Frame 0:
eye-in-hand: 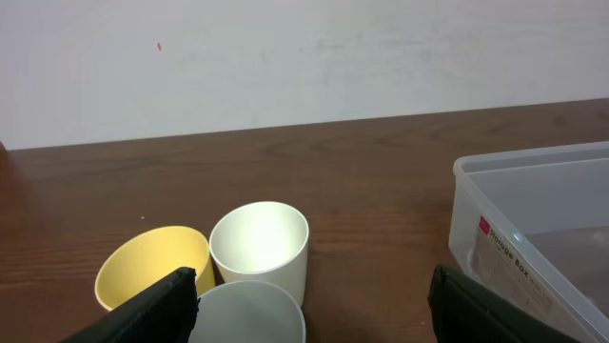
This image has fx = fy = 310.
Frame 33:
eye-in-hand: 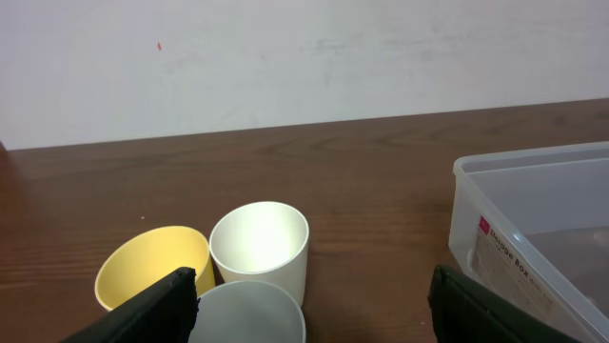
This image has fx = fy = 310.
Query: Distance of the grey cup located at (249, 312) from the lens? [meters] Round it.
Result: 0.21
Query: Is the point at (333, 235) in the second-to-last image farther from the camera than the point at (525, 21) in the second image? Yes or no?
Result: No.
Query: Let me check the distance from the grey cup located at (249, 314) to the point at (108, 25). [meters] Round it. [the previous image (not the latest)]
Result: 0.52
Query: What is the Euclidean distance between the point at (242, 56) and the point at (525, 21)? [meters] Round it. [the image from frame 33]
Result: 0.51
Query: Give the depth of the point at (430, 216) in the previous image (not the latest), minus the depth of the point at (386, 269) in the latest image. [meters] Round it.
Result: 0.06
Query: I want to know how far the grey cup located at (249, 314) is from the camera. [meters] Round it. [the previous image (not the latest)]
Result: 0.21
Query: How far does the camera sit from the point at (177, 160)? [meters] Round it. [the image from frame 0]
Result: 0.52
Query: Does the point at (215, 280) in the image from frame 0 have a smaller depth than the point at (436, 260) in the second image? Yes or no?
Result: Yes.
